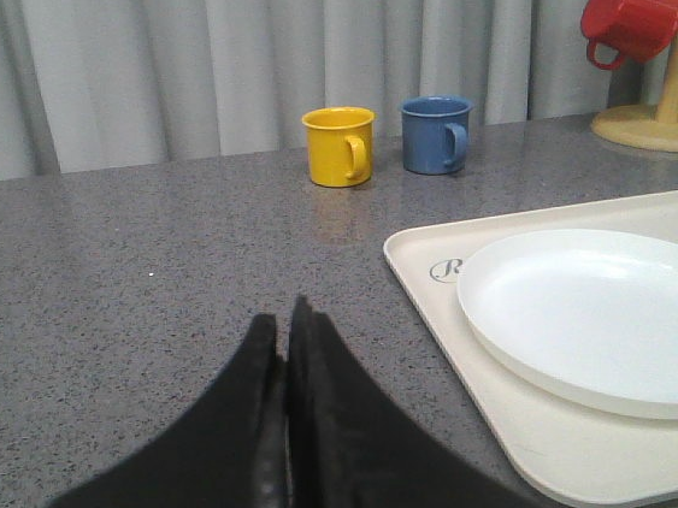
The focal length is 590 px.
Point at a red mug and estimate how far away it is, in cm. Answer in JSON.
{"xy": [631, 16], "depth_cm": 60.9}
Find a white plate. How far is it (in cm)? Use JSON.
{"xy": [572, 307], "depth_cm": 39.8}
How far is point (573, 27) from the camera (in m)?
0.75
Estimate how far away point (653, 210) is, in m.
0.52
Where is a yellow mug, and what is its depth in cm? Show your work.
Location: (339, 133)
Edge pixels: (308, 147), (371, 147)
Apparent span = 371 - 308 = 63 px
Actual span ~ 6.6 cm
Distance from the camera = focal length * actual span / apparent span = 590 * 6.6 / 63 = 61.8 cm
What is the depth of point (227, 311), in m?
0.43
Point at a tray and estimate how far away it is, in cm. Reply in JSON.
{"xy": [594, 459], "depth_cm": 28.7}
